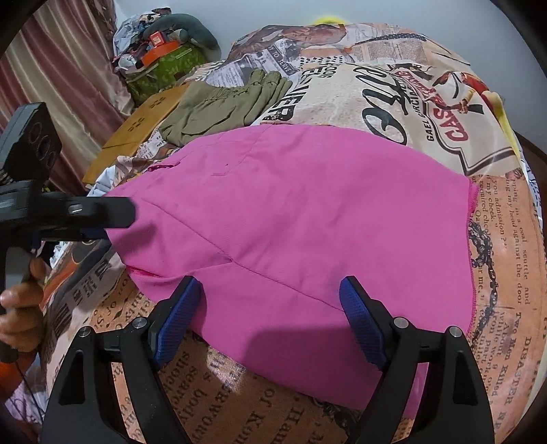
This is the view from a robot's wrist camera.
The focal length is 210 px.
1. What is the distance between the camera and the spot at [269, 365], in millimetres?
81 millimetres
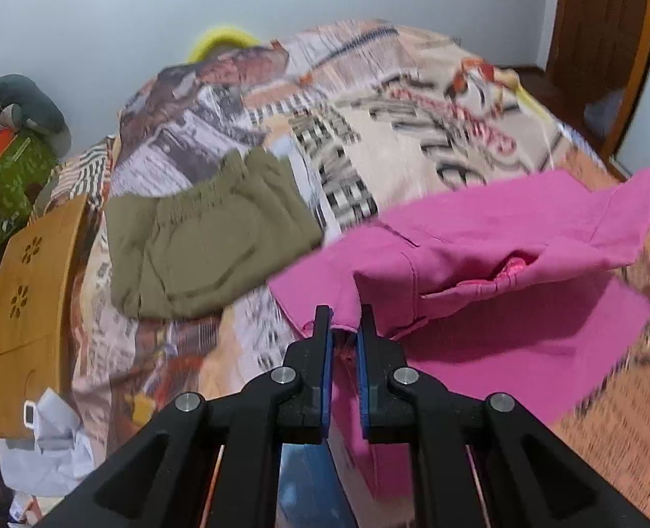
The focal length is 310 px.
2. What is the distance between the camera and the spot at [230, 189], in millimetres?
370 millimetres
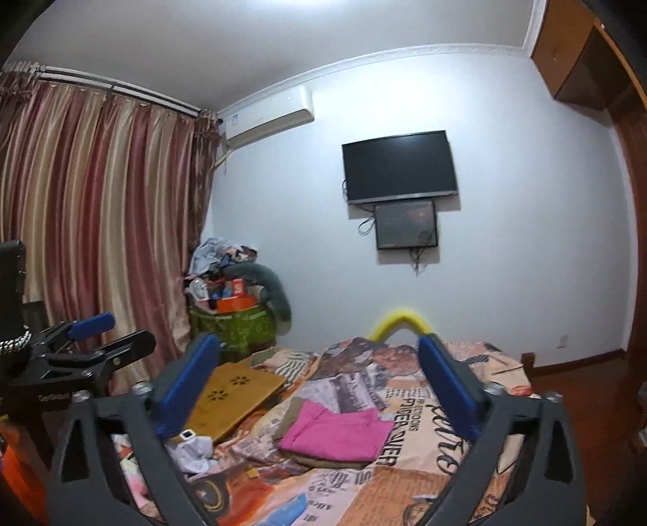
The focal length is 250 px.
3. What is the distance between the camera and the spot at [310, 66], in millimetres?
1590 millimetres
